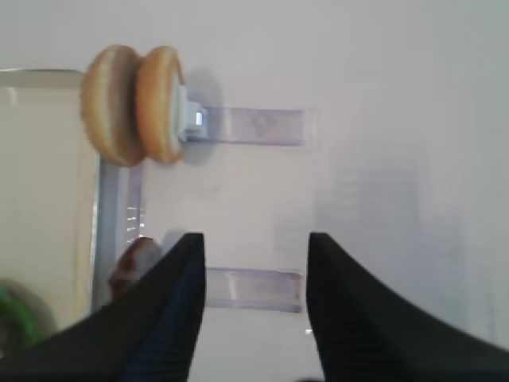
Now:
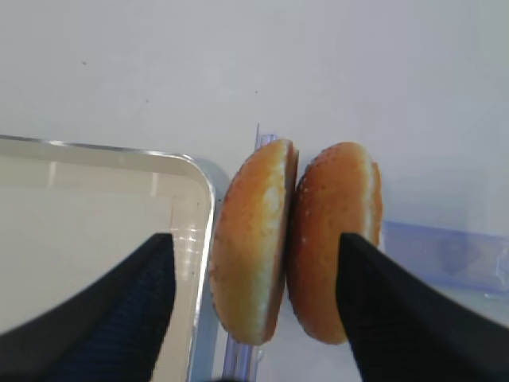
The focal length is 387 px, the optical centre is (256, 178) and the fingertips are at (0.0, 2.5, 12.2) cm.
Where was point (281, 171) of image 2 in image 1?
[110, 55]
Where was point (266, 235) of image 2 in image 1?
[100, 86]
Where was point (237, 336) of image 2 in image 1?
[100, 149]
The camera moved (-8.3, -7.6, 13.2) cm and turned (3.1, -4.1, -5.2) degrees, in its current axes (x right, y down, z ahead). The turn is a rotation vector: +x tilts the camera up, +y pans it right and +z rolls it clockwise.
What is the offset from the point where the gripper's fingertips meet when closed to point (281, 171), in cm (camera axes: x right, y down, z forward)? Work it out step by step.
Same point in image 1: (110, 55)
Lens distortion: small
With the camera's turn undone = (110, 55) rotated by (-3.1, 4.1, 5.2) degrees = (153, 69)
Parallax in x = 153 − 281 = -128 px
Pixels from centre = 153 − 256 = -103 px
Depth = (focal length × move right − pixels from centre × move ahead) / parallax = (387 × (-8.3) − (-103) × 13.2) / (-128) = (-3212.1 − (-1359.6)) / (-128) = -1852.5 / (-128) = 14.5 cm
Right of the camera = (x − centre x) × depth / focal length = (281 − 256) × 14.5 / 387 = 0.9 cm
Down from the camera = (y − centre y) × depth / focal length = (171 − 178) × 14.5 / 387 = -0.3 cm
Offset = (right, down, depth) − fingertips = (0.9, -0.3, 14.5) − (0.0, 2.5, 12.2) = (0.9, -2.8, 2.3) cm
Would closing now pinch that exact spot? no
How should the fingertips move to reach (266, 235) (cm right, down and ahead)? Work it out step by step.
Same point in image 1: (100, 86)
Lens distortion: small
With the camera's turn undone = (100, 86) rotated by (-3.1, 4.1, 5.2) degrees = (141, 98)
Parallax in y = 98 − 235 = -137 px
Pixels from centre = 98 − 178 = -80 px
Depth = (focal length × move down − pixels from centre × move ahead) / parallax = (387 × (-7.6) − (-80) × 13.2) / (-137) = (-2941.2 − (-1056)) / (-137) = -1885.2 / (-137) = 13.8 cm
Right of the camera = (x − centre x) × depth / focal length = (266 − 256) × 13.8 / 387 = 0.4 cm
Down from the camera = (y − centre y) × depth / focal length = (235 − 178) × 13.8 / 387 = 2.0 cm
Offset = (right, down, depth) − fingertips = (0.4, 2.0, 13.8) − (0.0, 2.5, 12.2) = (0.4, -0.5, 1.6) cm
Would closing now pinch that exact spot? no
